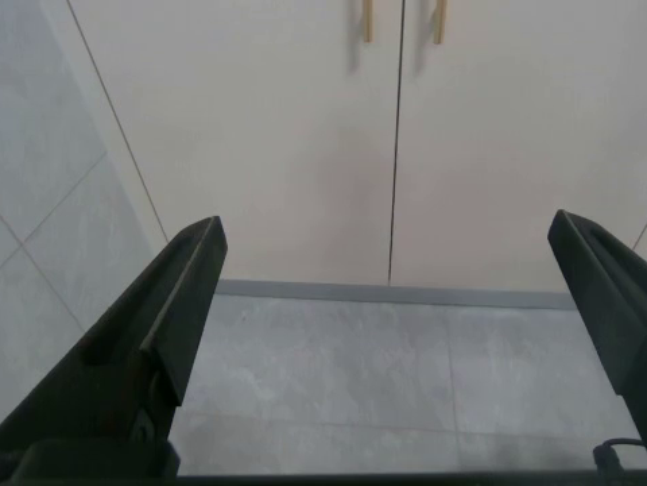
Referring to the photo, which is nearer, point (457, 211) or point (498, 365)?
point (457, 211)

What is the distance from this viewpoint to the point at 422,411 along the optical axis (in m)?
0.80

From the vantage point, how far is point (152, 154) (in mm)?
715

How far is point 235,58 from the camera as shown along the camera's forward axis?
0.59 meters

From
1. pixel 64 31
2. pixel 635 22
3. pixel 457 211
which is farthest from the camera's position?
pixel 457 211

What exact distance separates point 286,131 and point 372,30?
18.8 centimetres

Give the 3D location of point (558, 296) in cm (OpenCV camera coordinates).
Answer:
(49.3, 11.1, 88.6)

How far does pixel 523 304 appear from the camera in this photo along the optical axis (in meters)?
0.93

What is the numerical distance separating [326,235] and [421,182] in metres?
0.20

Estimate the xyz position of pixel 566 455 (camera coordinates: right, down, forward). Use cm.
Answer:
(41.6, 36.4, 71.6)

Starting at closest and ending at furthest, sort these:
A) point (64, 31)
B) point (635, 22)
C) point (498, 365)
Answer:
point (635, 22) → point (64, 31) → point (498, 365)

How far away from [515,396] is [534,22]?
25.01 inches

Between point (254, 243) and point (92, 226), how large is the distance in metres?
0.26

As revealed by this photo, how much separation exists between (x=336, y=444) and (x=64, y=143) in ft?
2.08

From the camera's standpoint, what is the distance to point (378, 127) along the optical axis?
62.9 centimetres

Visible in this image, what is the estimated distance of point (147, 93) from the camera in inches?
25.30

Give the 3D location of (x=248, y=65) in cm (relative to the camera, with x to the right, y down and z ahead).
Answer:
(-9.8, -23.4, 59.1)

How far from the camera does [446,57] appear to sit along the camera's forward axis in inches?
21.52

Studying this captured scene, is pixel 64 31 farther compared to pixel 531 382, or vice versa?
pixel 531 382

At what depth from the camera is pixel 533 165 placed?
0.63 m

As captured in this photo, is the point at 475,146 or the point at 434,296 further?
the point at 434,296

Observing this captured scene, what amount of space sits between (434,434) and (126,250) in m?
0.63

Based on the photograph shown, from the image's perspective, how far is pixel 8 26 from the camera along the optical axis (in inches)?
21.15
